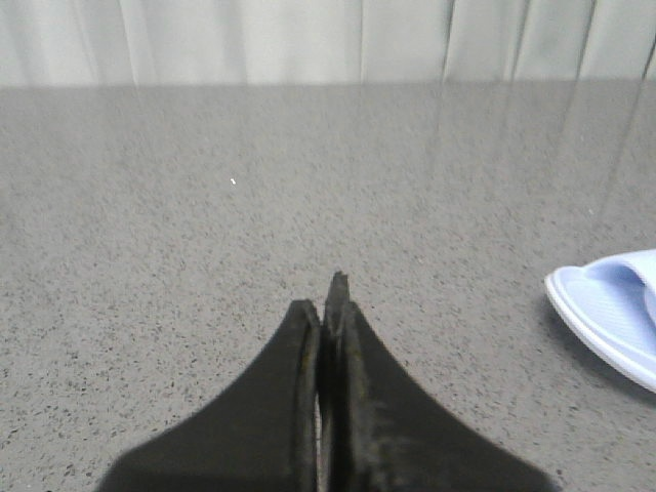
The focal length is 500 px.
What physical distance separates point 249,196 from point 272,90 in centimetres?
28.0

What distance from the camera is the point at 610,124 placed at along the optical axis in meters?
0.595

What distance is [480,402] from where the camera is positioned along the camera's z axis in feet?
0.906

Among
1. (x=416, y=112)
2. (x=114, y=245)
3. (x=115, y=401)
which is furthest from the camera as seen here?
(x=416, y=112)

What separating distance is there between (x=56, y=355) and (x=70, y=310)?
4.0cm

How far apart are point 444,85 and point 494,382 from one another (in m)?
0.511

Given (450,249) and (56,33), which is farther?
(56,33)

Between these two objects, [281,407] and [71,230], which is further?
[71,230]

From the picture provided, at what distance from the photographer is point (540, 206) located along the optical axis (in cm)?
44.4

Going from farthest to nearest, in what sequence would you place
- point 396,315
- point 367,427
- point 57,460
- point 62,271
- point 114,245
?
point 114,245, point 62,271, point 396,315, point 57,460, point 367,427

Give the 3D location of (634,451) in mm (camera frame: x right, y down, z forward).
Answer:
(152, 114, 251)

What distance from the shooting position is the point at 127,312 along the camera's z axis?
0.337 metres

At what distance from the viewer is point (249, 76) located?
0.708 meters

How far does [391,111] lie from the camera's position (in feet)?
2.076

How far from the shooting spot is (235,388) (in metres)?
0.079

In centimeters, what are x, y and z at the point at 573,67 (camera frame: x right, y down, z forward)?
(35.0, -22.4, 72.6)

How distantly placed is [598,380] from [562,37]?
0.564 metres

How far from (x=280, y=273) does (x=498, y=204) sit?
0.209 metres

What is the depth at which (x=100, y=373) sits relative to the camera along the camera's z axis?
29.4 cm

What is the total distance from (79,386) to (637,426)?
302 millimetres

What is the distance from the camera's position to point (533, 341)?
312 mm

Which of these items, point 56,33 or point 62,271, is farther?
point 56,33

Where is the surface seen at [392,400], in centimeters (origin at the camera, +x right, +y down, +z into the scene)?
(1.0, 2.7, 7.7)
